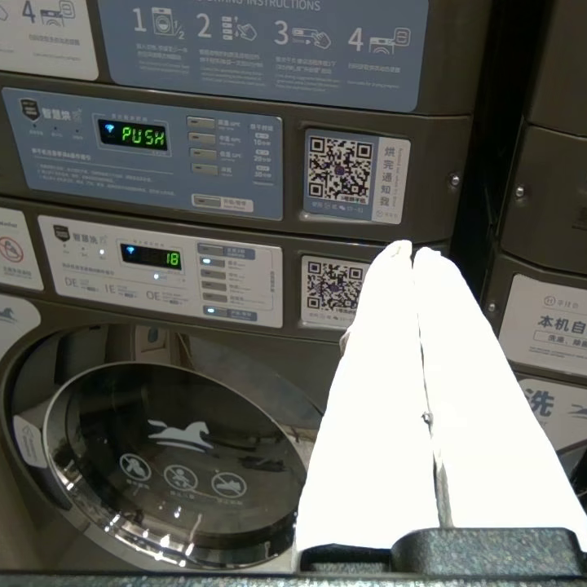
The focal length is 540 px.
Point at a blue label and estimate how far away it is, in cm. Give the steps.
Location: (314, 51)
Edge pixels: (107, 55), (422, 55)
Apparent size = 422 - 107 = 315 px
Physical size: about 28.1 cm
Distance = focal length * physical size / apparent size = 540 * 28.1 / 315 = 48.2 cm
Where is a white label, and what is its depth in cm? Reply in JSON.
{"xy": [585, 333], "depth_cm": 56.2}
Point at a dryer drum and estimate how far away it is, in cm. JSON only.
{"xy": [176, 463], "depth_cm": 80.1}
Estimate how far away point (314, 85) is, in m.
0.48
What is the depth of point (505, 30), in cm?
47.9
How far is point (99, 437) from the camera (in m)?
0.81
